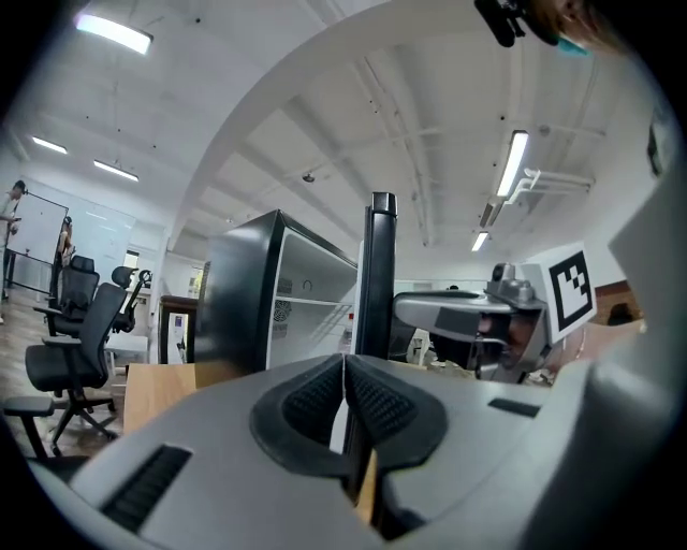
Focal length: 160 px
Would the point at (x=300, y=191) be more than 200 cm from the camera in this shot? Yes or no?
Yes
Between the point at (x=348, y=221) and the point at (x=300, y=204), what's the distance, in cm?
179.5 cm
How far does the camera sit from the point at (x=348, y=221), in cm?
551.9 cm
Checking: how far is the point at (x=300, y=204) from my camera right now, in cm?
447.4 cm
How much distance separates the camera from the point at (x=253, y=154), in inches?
106.0 in
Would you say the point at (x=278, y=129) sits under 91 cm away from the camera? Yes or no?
No
